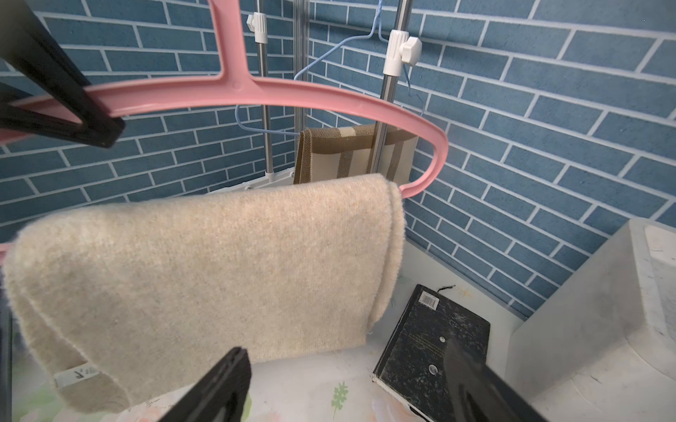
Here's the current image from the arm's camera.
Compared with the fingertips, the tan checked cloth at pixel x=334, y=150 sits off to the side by 1.4 centimetres to the left.
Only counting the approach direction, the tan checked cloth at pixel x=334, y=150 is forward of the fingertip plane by 32.7 centimetres.
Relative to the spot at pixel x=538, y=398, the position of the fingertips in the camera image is higher.
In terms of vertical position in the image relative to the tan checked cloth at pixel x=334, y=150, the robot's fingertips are further down.
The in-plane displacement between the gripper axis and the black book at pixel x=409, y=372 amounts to 10.8 centimetres to the right and 28.9 centimetres down.
